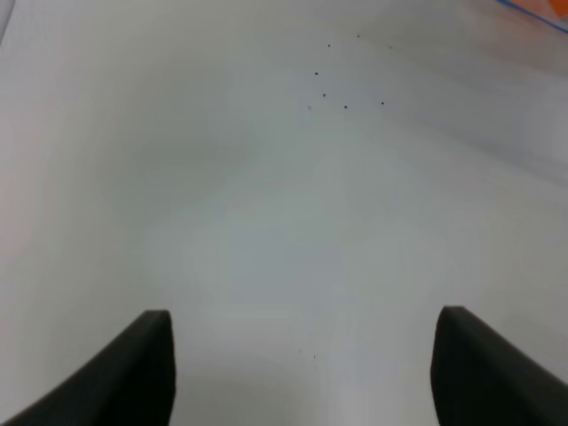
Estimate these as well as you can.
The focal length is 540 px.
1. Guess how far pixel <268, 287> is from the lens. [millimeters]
The distance from the camera to pixel <268, 287> is 417 mm.
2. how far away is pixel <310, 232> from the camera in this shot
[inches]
The camera sees pixel <310, 232> at a depth of 17 in.
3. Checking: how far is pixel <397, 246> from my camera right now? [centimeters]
In camera coordinates, pixel <397, 246> has a depth of 43 cm.
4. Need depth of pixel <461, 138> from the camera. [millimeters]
Measured from the camera, pixel <461, 138> is 471 mm away.
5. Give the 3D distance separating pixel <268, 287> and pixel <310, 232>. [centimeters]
Taking depth into account, pixel <268, 287> and pixel <310, 232> are 6 cm apart.
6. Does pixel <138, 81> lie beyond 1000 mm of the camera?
no
